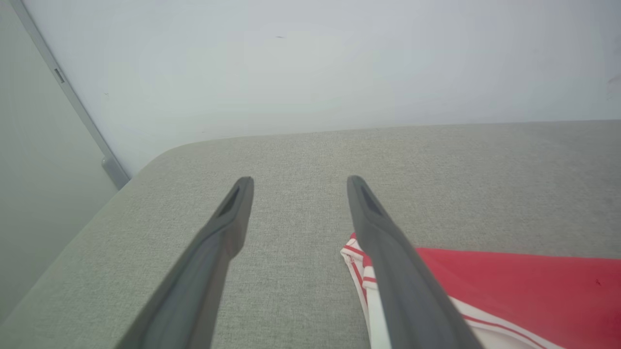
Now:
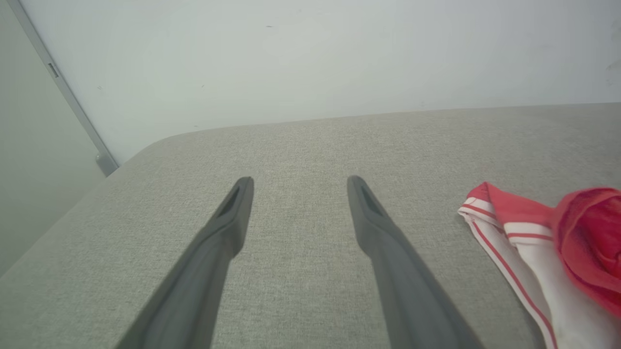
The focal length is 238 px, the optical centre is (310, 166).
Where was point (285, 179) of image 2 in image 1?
[303, 201]
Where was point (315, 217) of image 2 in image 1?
[335, 243]
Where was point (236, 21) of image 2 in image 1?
[245, 31]
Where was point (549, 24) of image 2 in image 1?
[553, 40]
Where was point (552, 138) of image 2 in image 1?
[556, 162]
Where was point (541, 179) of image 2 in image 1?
[546, 206]
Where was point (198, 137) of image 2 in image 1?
[210, 150]
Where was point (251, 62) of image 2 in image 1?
[259, 72]
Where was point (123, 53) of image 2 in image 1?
[130, 60]
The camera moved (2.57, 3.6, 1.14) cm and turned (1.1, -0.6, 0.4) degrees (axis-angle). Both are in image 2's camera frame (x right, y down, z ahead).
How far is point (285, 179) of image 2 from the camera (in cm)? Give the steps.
Match in image 1: (303, 201)
Lens distortion: small
Without the rotation = (303, 201) rotated by (-1.1, 0.6, -0.4) degrees = (306, 206)
Parallax in y = 206 - 179 = 27 px
Pixels from centre = 206 - 166 = 40 px
Depth = (focal length · move down - pixels from centre · move ahead) / parallax = (238 · 3.6 - 40 · 1.14) / 27 = (856.8 - 45.6) / 27 = 811.2 / 27 = 30.0 cm
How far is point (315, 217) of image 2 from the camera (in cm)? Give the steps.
Match in image 1: (335, 243)
Lens distortion: small
Without the rotation = (335, 243) rotated by (-1.1, 0.6, -0.4) degrees = (338, 248)
Parallax in y = 248 - 217 = 31 px
Pixels from centre = 248 - 166 = 82 px
Depth = (focal length · move down - pixels from centre · move ahead) / parallax = (238 · 3.6 - 82 · 1.14) / 31 = (856.8 - 93.48) / 31 = 763.32 / 31 = 24.6 cm
